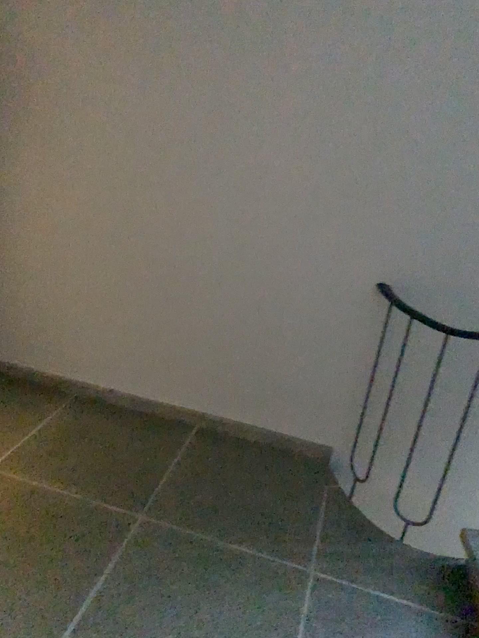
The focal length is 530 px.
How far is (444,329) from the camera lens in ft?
7.28

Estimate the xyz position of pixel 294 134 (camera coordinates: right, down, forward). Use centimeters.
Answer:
(22, -71, 212)

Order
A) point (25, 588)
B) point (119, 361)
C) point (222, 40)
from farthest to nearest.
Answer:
point (119, 361), point (222, 40), point (25, 588)

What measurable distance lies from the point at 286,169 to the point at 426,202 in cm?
57

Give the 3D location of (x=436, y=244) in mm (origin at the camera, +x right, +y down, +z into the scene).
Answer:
(793, -272, 2123)

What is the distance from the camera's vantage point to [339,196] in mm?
2156

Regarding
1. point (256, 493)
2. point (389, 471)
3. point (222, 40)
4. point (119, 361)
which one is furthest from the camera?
point (119, 361)

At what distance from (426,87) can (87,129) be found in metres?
1.41

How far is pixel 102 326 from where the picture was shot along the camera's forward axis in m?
2.65

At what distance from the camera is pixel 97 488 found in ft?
7.11

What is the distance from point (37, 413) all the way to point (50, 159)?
1214 millimetres

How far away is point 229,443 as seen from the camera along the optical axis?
8.44 feet

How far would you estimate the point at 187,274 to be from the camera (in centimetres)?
244

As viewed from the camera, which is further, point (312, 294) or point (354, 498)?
point (354, 498)

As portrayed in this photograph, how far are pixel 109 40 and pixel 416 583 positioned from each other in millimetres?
2446

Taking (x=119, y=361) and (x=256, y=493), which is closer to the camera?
(x=256, y=493)

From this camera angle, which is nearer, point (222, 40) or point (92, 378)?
point (222, 40)

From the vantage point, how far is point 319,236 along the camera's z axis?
223 centimetres

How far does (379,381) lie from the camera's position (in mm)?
2373

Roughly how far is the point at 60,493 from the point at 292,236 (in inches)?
55.6

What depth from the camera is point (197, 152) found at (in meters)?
2.24

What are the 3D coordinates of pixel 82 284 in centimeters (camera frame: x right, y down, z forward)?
(-77, -14, 260)

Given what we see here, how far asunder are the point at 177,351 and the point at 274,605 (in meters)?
1.21
